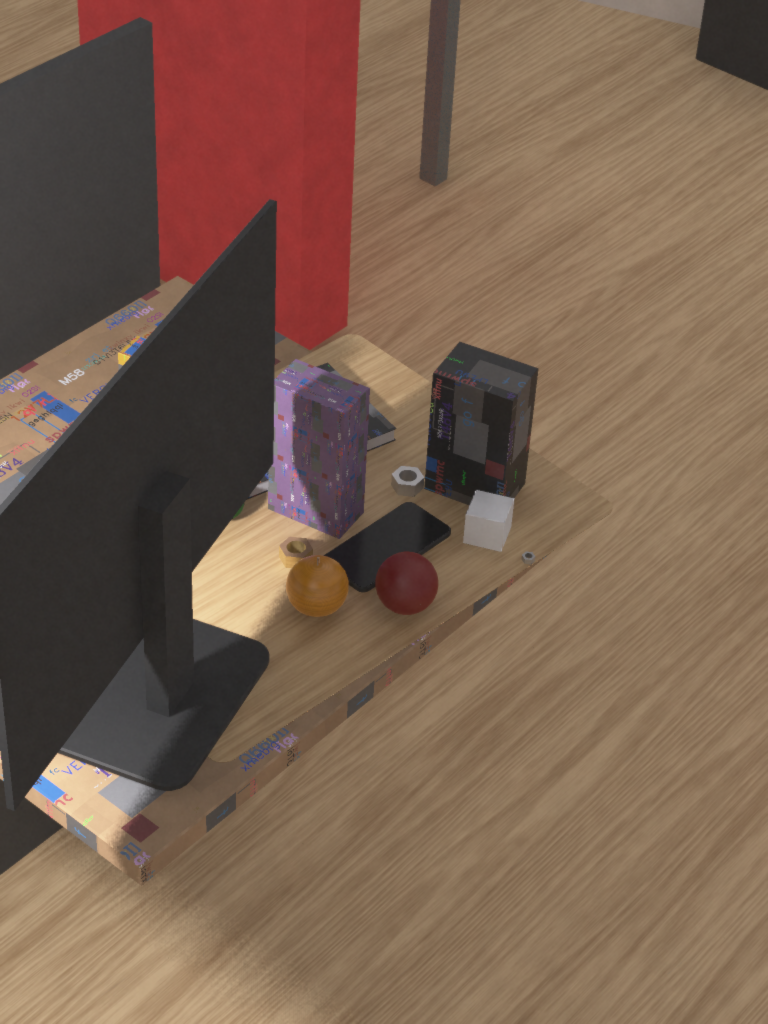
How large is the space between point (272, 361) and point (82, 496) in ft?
1.306

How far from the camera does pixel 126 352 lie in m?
2.287

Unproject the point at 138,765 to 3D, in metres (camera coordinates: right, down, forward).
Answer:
(-0.238, 0.246, 2.058)

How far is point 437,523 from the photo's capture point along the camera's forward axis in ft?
7.698

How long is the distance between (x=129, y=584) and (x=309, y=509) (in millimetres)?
390

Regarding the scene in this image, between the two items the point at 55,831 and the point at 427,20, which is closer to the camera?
the point at 55,831

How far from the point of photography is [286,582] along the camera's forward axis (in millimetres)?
2224

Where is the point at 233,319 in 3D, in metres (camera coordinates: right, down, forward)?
(-0.144, -0.184, 2.025)

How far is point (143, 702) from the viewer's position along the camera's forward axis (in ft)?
6.958

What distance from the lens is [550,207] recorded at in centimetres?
452.2

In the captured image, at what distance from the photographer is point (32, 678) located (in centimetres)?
183.3

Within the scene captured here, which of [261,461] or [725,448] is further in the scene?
[725,448]

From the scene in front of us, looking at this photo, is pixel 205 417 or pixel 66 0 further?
pixel 66 0

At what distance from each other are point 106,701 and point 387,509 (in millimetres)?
425

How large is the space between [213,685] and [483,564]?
0.348m

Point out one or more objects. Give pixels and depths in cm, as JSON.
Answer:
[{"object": "box", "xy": [319, 448], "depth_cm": 226.4}, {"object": "monitor", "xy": [141, 543], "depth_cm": 196.5}]

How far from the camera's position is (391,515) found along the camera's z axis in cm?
235.3

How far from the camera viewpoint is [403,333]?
416.0 centimetres
